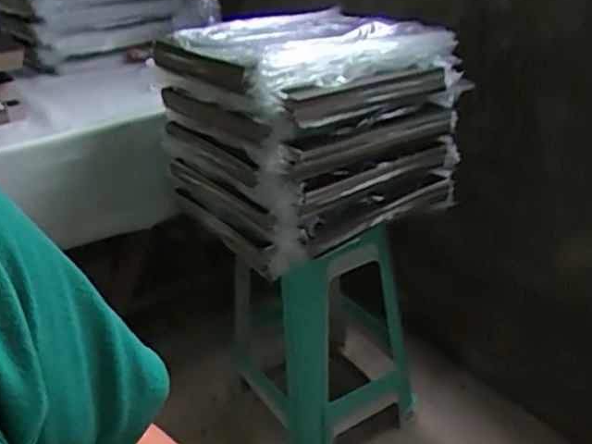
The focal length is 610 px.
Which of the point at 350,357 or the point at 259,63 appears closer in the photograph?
the point at 259,63

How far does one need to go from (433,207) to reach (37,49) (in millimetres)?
1190

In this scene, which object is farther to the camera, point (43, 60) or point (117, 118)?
point (43, 60)

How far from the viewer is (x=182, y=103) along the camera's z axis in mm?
1252

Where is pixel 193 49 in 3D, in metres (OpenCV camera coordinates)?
(-0.194, -0.328, 1.160)

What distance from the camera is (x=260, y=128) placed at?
1059mm

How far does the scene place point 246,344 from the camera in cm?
173.2

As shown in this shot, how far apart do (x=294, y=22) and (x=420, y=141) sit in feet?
1.181

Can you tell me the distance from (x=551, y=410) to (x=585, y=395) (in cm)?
11.2

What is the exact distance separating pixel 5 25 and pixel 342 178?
1.218m

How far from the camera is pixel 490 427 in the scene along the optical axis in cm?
162.7

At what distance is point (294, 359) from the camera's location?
1459 millimetres

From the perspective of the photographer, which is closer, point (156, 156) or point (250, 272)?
point (156, 156)

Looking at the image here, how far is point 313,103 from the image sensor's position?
3.544ft

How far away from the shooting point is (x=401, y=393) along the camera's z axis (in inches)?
63.37

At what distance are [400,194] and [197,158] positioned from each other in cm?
42.9

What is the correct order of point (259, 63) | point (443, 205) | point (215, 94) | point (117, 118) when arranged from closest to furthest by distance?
point (259, 63), point (215, 94), point (443, 205), point (117, 118)

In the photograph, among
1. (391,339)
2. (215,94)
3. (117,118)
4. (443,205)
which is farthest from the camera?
(391,339)

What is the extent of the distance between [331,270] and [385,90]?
1.387 feet

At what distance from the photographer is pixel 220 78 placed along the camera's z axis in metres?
1.097

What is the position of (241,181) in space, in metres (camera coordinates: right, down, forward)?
(-0.102, -0.076, 1.155)

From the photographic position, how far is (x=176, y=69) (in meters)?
1.227

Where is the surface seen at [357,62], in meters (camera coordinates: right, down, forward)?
(0.105, -0.272, 1.036)
